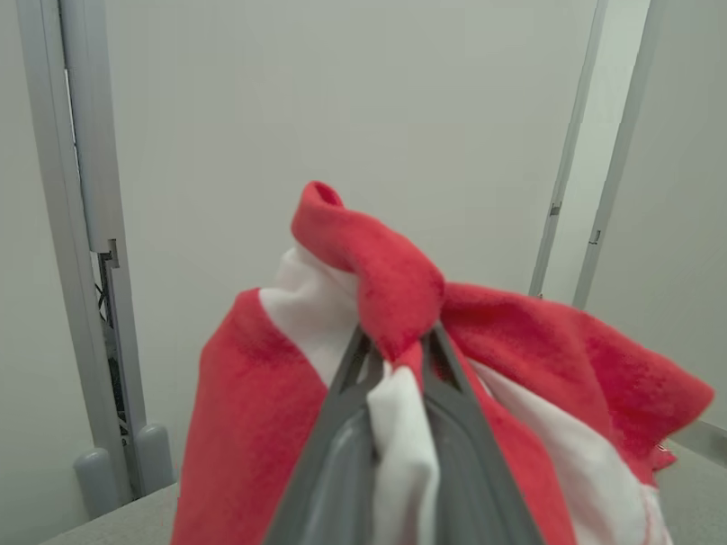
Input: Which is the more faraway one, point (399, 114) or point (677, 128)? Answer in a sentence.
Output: Out of point (399, 114) and point (677, 128), the one further from the camera is point (677, 128).
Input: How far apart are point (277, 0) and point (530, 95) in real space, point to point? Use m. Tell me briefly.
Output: Straight-line distance, point (277, 0) to point (530, 95): 0.537 m.
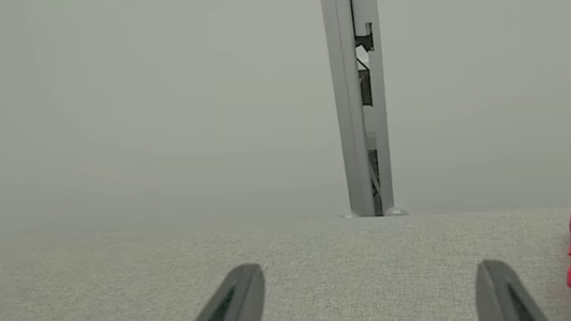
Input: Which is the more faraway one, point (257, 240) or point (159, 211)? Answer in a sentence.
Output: Out of point (257, 240) and point (159, 211), the one further from the camera is point (159, 211).
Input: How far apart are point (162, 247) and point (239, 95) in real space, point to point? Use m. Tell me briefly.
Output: Straight-line distance, point (162, 247) to point (239, 95): 0.299 m.
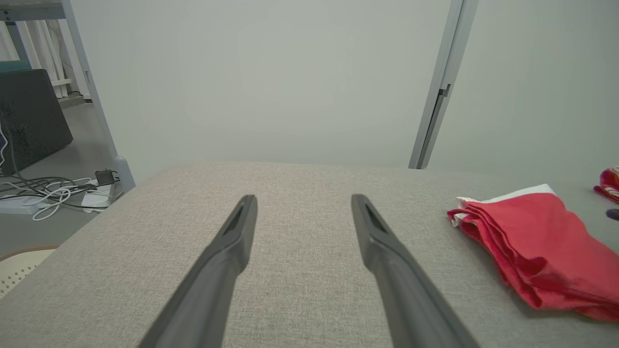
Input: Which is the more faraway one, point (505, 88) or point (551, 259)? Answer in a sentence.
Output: Out of point (505, 88) and point (551, 259), the one further from the camera is point (505, 88).
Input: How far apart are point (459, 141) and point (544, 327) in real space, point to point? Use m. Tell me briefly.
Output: Straight-line distance, point (459, 141) to point (544, 327): 0.605 m.
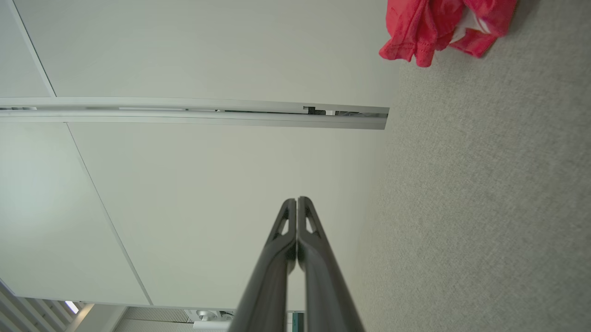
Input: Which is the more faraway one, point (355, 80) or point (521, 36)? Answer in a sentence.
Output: Out of point (355, 80) and point (521, 36), the one further from the camera is point (355, 80).
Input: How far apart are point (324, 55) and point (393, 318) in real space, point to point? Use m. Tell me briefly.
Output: Straight-line distance, point (324, 55) to point (393, 318): 0.449 m.
